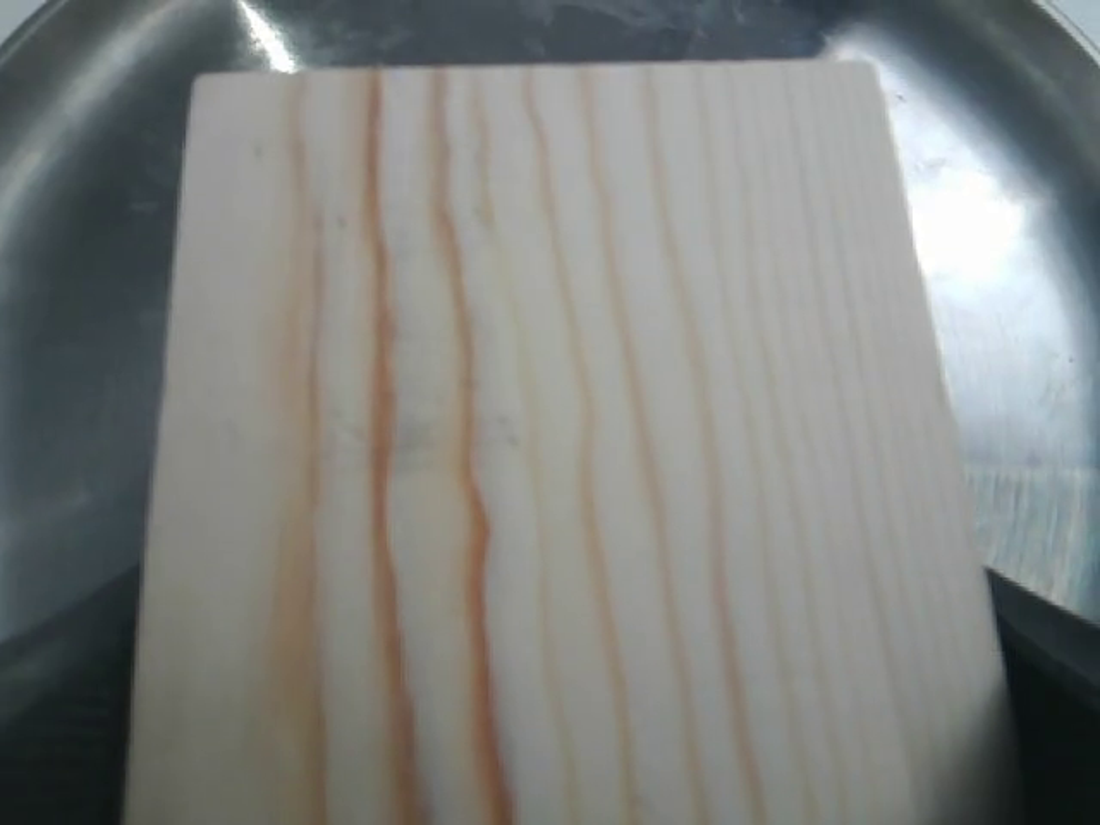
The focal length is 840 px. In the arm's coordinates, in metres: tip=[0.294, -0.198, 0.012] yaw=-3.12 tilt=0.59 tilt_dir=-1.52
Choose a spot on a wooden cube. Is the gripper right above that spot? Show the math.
Wooden cube: pixel (552, 464)
Going straight down, the gripper lands at: (558, 599)
Error right in the image ≈ -0.001 m
Error up in the image ≈ 0.013 m
Image right, in the arm's axes = (cos(yaw), sin(yaw)) = (cos(-3.12), sin(-3.12)) = (-1.000, -0.022)
Image up, in the arm's axes = (-sin(yaw), cos(yaw)) = (0.022, -1.000)
Move = error right × image right + error up × image up = -0.001 × (-1.000, -0.022) + 0.013 × (0.022, -1.000) = (0.001, -0.013) m
Target = tip + move = (0.294, -0.198) + (0.001, -0.013) = (0.295, -0.211) m
Distance to move = √(0.001² + (-0.013)²) = 0.013 m
Lined up (within 0.02 m)? 0.013 < 0.02, so yes
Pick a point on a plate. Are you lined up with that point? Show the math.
Plate: pixel (1014, 342)
Going straight down, the gripper lands at: (558, 599)
Error right in the image ≈ 0.085 m
Error up in the image ≈ 0.046 m
Image right, in the arm's axes = (cos(yaw), sin(yaw)) = (cos(-3.12), sin(-3.12)) = (-1.000, -0.022)
Image up, in the arm's axes = (-sin(yaw), cos(yaw)) = (0.022, -1.000)
Move = error right × image right + error up × image up = 0.085 × (-1.000, -0.022) + 0.046 × (0.022, -1.000) = (-0.084, -0.048) m
Target = tip + move = (0.294, -0.198) + (-0.084, -0.048) = (0.210, -0.246) m
Distance to move = √((-0.084)² + (-0.048)²) = 0.097 m
Lined up (within 0.02 m)? 0.097 ≥ 0.02, so no
